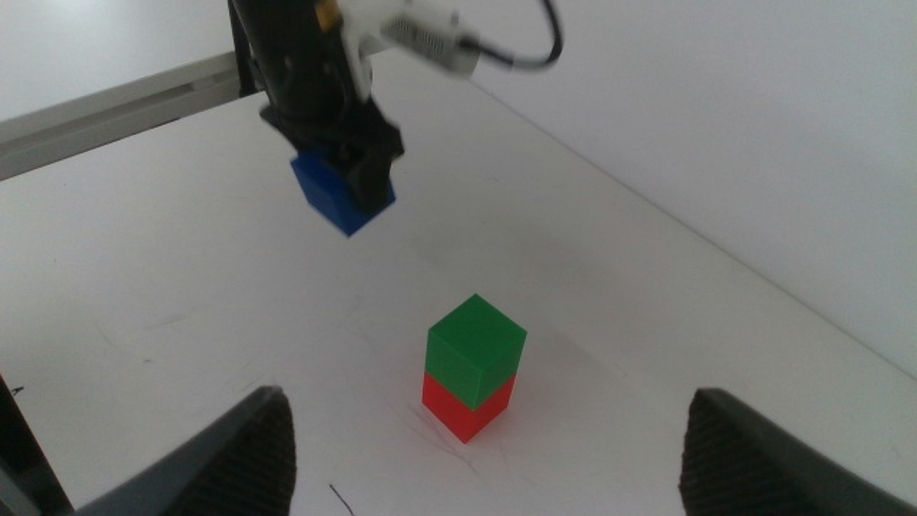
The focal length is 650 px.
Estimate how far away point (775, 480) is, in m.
0.088
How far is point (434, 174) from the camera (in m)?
0.713
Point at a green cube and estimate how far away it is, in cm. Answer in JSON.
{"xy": [476, 341], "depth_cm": 43.2}
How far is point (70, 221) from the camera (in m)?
0.623
